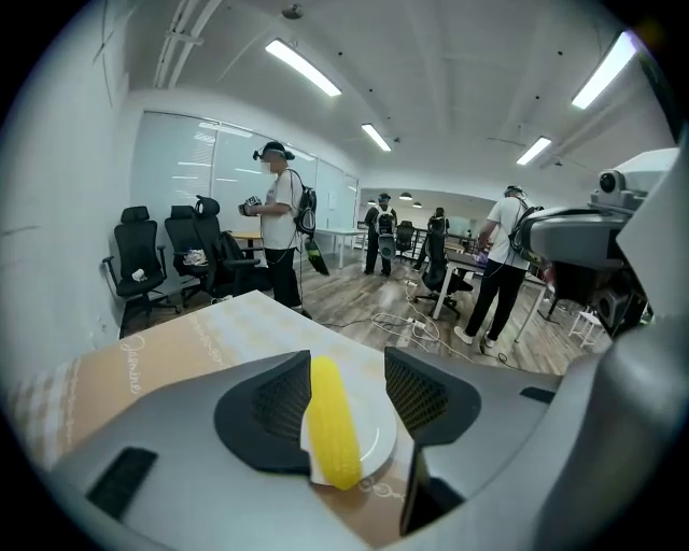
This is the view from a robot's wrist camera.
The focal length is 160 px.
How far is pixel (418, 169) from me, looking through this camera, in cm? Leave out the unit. 393.6
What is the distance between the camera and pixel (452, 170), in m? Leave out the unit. 3.477
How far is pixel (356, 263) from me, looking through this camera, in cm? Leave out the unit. 385.4
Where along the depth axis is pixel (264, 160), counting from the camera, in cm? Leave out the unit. 107.0
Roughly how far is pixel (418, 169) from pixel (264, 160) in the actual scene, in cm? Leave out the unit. 448.5
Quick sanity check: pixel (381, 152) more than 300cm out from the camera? Yes.
